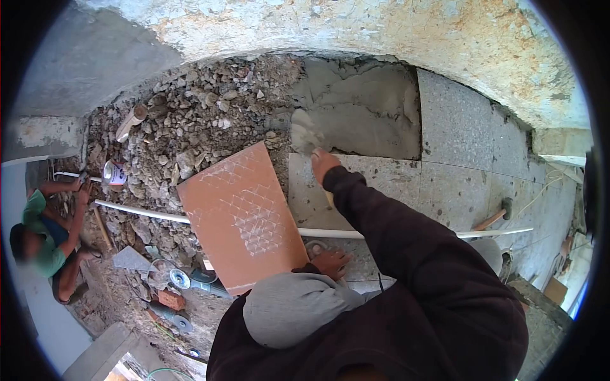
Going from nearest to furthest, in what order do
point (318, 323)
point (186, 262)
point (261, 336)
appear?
point (261, 336) < point (318, 323) < point (186, 262)

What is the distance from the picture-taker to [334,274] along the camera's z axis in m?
0.482

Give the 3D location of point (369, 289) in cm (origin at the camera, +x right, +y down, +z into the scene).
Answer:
(22.9, 31.3, 57.5)

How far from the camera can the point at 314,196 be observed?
538 mm

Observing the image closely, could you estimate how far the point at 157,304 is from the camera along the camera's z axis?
631mm

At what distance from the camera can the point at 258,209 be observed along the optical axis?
51.1 centimetres

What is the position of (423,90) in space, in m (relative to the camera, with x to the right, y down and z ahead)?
(0.382, -0.328, 0.455)

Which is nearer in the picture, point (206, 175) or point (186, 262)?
point (206, 175)

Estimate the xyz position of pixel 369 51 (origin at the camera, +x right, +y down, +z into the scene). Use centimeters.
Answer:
(18.9, -40.0, 40.7)

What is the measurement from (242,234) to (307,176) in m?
0.240

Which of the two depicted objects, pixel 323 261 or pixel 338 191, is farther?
pixel 323 261

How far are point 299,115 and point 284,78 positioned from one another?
0.132m

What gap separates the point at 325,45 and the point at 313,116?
21.0 centimetres

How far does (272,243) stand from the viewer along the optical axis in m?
0.523

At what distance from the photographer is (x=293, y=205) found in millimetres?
548

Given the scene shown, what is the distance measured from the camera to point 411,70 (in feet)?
1.490

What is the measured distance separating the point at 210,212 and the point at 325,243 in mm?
342

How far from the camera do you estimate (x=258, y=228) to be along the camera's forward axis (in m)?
0.517

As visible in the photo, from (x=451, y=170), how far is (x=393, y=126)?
259 mm

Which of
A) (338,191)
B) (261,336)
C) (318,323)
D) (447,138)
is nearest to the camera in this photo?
(261,336)

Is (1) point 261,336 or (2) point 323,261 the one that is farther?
(2) point 323,261

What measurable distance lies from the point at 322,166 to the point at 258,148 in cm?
17.5

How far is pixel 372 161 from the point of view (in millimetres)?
514
